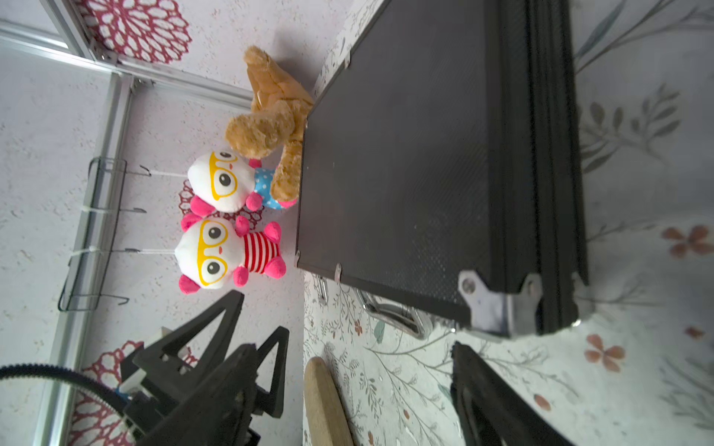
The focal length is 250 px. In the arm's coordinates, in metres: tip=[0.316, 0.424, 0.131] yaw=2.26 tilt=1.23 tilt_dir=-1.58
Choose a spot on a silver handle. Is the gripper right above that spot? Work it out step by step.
Silver handle: pixel (412, 321)
Where the gripper would land: (534, 333)
Offset right in the image ≈ -0.099 m
Offset up in the image ≈ -0.010 m (measured in the arm's xy plane; from this camera angle, the point appears above the landing spot)
Image right, in the arm's axes = (cos(yaw), sin(yaw)) = (cos(2.26), sin(2.26)) = (-0.636, 0.772)
Image up, in the arm's axes = (-sin(yaw), cos(yaw)) = (-0.772, -0.636)
Move = offset right × image right + offset up × image up = -0.099 × (-0.636, 0.772) + (-0.010) × (-0.772, -0.636) = (0.071, -0.070) m
New position = tip + move = (0.316, 0.424) + (0.071, -0.070) = (0.387, 0.354) m
Distance to move = √(0.071² + (-0.070)²) = 0.100 m
Lined up (within 0.02 m)? 0.100 ≥ 0.02, so no
